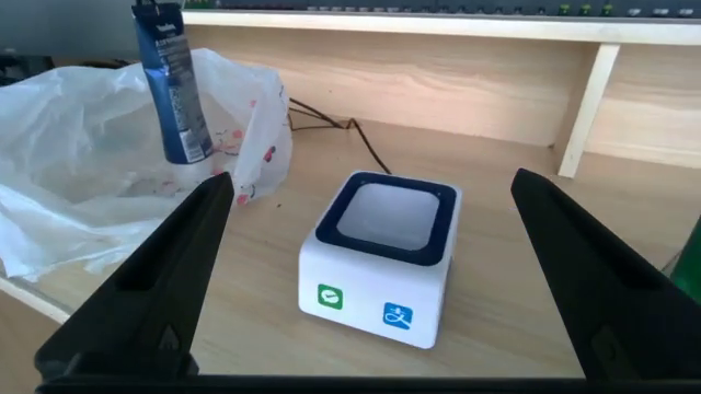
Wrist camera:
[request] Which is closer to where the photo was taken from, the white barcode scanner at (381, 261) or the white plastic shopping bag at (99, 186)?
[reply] The white barcode scanner.
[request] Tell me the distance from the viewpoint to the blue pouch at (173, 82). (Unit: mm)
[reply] 391 millimetres.
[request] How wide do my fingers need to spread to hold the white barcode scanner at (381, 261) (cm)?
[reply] 9 centimetres.
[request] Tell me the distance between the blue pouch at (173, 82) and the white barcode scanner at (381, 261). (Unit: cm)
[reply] 32 centimetres.
